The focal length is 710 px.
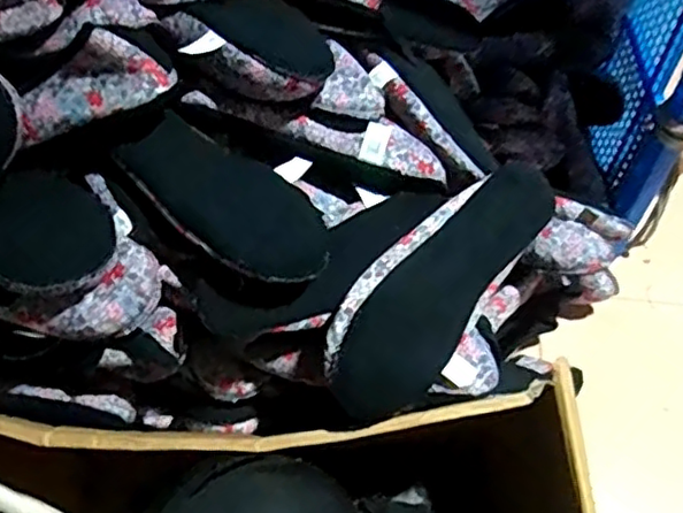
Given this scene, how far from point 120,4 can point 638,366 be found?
771mm

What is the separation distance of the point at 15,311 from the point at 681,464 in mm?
795

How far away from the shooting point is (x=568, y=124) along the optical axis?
949mm

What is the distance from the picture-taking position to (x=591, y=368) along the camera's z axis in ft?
3.103

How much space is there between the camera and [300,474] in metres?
0.501

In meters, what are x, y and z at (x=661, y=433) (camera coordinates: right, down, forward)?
(0.411, 0.226, 0.910)

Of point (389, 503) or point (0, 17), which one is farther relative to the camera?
point (389, 503)

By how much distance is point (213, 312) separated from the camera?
1.840 feet

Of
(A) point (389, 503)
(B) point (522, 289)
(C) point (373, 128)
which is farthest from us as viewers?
(B) point (522, 289)

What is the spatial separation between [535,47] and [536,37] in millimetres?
15

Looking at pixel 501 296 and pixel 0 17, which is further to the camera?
pixel 501 296

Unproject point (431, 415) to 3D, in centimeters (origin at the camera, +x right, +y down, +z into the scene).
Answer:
(7.4, 13.1, 58.4)

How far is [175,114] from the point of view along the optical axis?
603mm

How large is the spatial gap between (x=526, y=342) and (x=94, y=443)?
56.2cm

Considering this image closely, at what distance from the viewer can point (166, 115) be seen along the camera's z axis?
60.0 centimetres

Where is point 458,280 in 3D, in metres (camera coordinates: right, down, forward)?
(0.098, 0.020, 0.596)

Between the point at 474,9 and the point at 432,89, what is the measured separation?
0.927 ft

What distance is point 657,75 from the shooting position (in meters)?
0.853

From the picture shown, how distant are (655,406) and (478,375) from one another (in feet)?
1.434

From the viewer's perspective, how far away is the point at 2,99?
55.1 centimetres

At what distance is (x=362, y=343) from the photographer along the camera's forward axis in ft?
1.836

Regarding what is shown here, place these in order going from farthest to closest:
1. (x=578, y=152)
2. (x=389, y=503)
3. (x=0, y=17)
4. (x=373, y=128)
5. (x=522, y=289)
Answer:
(x=578, y=152) > (x=522, y=289) > (x=389, y=503) > (x=373, y=128) > (x=0, y=17)

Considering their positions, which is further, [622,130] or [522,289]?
[622,130]
